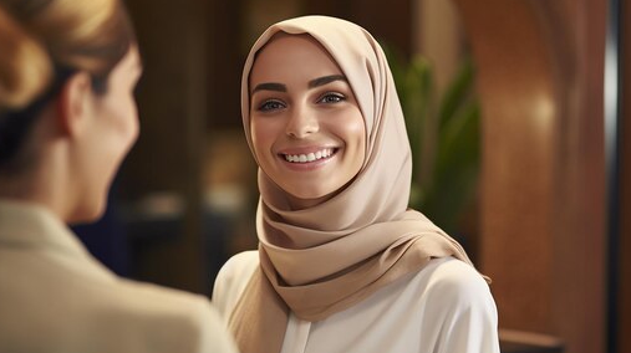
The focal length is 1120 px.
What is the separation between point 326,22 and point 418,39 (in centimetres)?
471

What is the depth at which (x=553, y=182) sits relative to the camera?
3.50 m

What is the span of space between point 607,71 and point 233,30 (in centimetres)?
359

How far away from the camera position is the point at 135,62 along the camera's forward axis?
0.86 metres

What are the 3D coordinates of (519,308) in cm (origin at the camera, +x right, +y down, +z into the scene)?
(65, 42, 356)

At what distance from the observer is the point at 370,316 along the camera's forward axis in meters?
1.63

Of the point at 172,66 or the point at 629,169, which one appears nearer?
the point at 629,169

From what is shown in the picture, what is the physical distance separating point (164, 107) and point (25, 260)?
217 inches

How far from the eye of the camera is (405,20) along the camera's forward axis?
20.6 ft

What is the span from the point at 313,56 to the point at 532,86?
202 centimetres

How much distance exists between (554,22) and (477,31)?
243 mm

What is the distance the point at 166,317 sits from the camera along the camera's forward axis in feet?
2.52

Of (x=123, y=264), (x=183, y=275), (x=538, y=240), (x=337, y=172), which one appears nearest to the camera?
(x=337, y=172)

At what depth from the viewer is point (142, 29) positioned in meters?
6.27

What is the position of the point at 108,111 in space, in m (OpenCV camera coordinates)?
(-0.15, -0.05, 0.83)

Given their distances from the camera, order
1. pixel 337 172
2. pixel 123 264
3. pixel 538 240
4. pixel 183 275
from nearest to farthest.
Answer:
pixel 337 172 → pixel 538 240 → pixel 123 264 → pixel 183 275

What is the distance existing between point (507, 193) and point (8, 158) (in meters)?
2.92

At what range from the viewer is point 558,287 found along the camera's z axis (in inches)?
138

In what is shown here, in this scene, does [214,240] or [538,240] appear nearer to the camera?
[538,240]

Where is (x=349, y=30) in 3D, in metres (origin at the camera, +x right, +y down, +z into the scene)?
(0.05, -0.22, 1.67)

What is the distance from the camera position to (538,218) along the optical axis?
139 inches

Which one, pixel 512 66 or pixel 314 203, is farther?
pixel 512 66

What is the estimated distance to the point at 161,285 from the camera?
20.6ft
